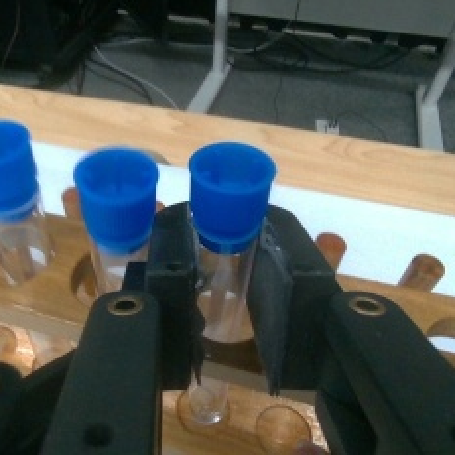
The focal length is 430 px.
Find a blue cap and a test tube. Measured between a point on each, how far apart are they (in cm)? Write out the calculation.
Blue cap: at (117, 174), depth ≈ 7.3 cm
Test tube: at (233, 227), depth ≈ 7.1 cm
Difference in the image plane ≈ 2.1 cm
Depth difference = 7.3 - 7.1 = 0.2 cm
Distance = √(difference in the image plane² + depth difference²) = √(2.1² + 0.2²) = 2.1 cm
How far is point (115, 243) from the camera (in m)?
0.076
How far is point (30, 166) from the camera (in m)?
0.094
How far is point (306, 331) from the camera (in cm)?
7.6
